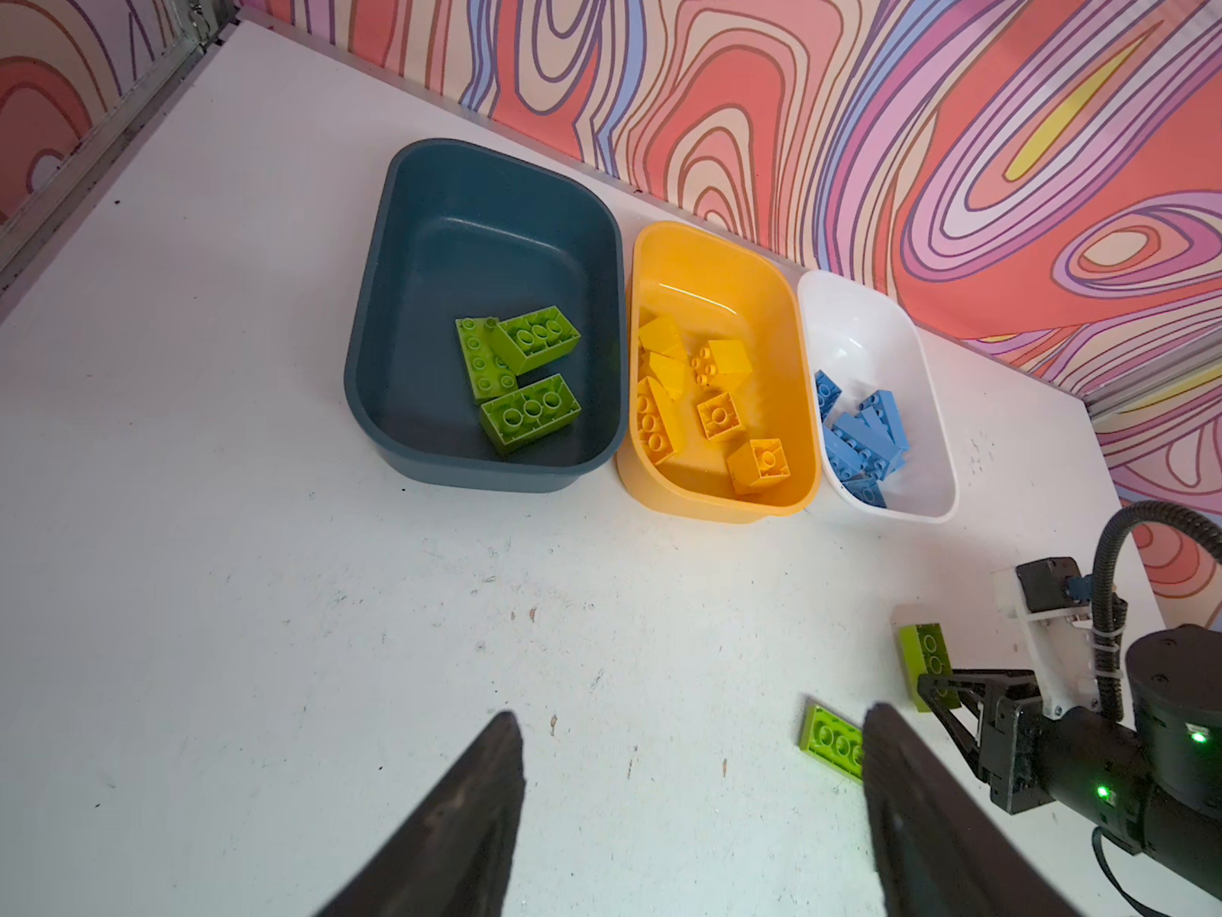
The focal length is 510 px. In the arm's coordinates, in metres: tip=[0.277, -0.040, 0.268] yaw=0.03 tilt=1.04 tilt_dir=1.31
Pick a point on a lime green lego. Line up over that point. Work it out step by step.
Lime green lego: pixel (532, 412)
Where the gripper would land: (484, 755)
Offset right in the image: about -0.005 m (measured parallel to the ground, though from here the point appears right of the landing spot)
Offset up in the image: about 0.206 m
Image right, in the arm's axes = (cos(yaw), sin(yaw)) = (cos(0.03), sin(0.03)) = (1.000, 0.030)
Image up, in the arm's axes = (-sin(yaw), cos(yaw)) = (-0.030, 1.000)
Move = offset right * image right + offset up * image up = -0.005 * (1.000, 0.030) + 0.206 * (-0.030, 1.000) = (-0.011, 0.206) m
Goal = tip + move = (0.277, -0.040) + (-0.011, 0.206) = (0.266, 0.166) m
Distance to move = sqrt((-0.011)^2 + 0.206^2) = 0.206 m
Lined up to begin with (within 0.02 m)? 0.206 >= 0.02, so no
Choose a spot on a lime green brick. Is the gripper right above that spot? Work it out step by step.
Lime green brick: pixel (919, 641)
Where the gripper would land: (484, 755)
Offset right in the image: about 0.339 m
Offset up in the image: about 0.078 m
Image right, in the arm's axes = (cos(yaw), sin(yaw)) = (cos(0.03), sin(0.03)) = (1.000, 0.030)
Image up, in the arm's axes = (-sin(yaw), cos(yaw)) = (-0.030, 1.000)
Move = offset right * image right + offset up * image up = 0.339 * (1.000, 0.030) + 0.078 * (-0.030, 1.000) = (0.337, 0.088) m
Goal = tip + move = (0.277, -0.040) + (0.337, 0.088) = (0.614, 0.048) m
Distance to move = sqrt(0.337^2 + 0.088^2) = 0.348 m
Lined up (within 0.02 m)? 0.348 >= 0.02, so no
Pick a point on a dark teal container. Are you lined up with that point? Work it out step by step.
Dark teal container: pixel (492, 237)
Where the gripper would land: (484, 755)
Offset right in the image: about -0.059 m
Offset up in the image: about 0.359 m
Image right, in the arm's axes = (cos(yaw), sin(yaw)) = (cos(0.03), sin(0.03)) = (1.000, 0.030)
Image up, in the arm's axes = (-sin(yaw), cos(yaw)) = (-0.030, 1.000)
Move = offset right * image right + offset up * image up = -0.059 * (1.000, 0.030) + 0.359 * (-0.030, 1.000) = (-0.070, 0.357) m
Goal = tip + move = (0.277, -0.040) + (-0.070, 0.357) = (0.207, 0.317) m
Distance to move = sqrt((-0.070)^2 + 0.357^2) = 0.364 m
Lined up (within 0.02 m)? 0.364 >= 0.02, so no
